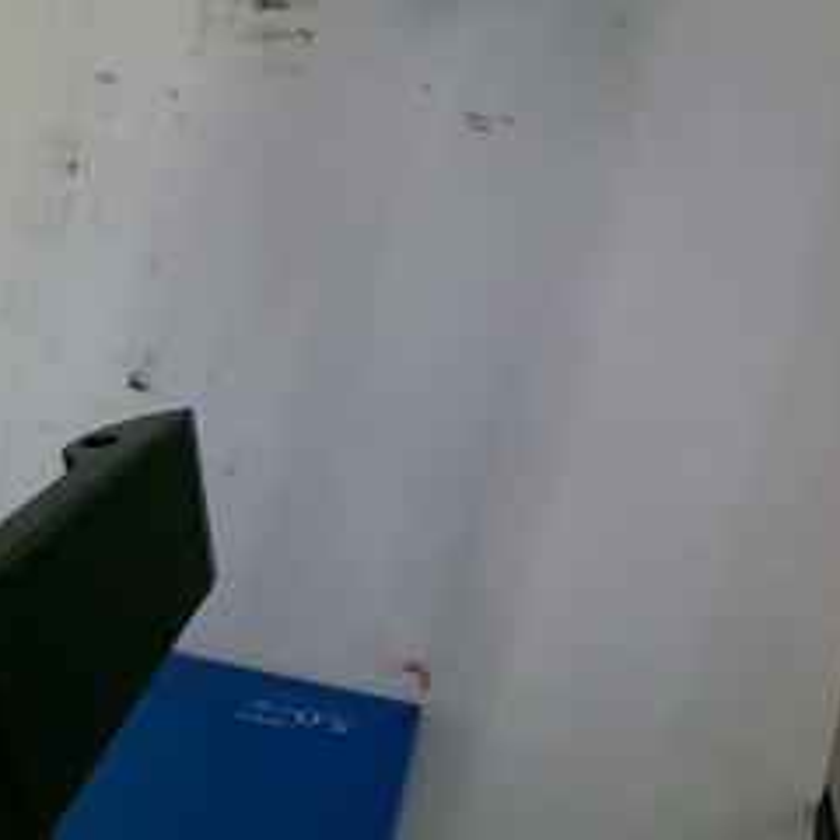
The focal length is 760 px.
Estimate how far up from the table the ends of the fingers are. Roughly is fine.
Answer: about 142 millimetres
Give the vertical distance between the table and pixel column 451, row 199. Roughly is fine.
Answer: about 0 millimetres
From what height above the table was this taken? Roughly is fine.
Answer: about 255 millimetres
